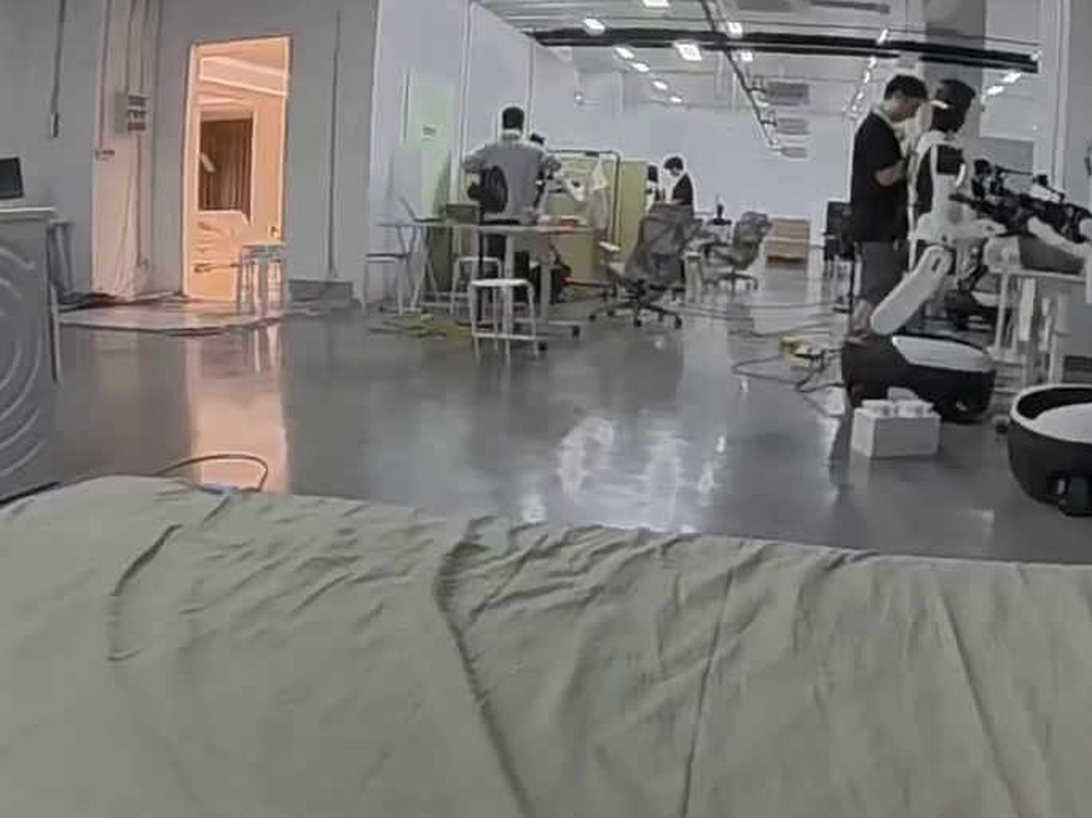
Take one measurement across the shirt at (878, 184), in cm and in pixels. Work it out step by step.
Real span ≈ 66.7 cm
Opposite edges: (878, 112), (878, 241)
Apparent span = 241 - 112 = 129 px
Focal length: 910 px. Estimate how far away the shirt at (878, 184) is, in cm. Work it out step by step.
Distance = focal length × real span / apparent span = 910 × 66.7 / 129 = 470.5 cm
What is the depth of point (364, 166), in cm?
664.6
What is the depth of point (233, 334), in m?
5.68
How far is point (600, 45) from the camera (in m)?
7.52
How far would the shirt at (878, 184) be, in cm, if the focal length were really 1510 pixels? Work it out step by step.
Distance = focal length × real span / apparent span = 1510 × 66.7 / 129 = 780.8 cm
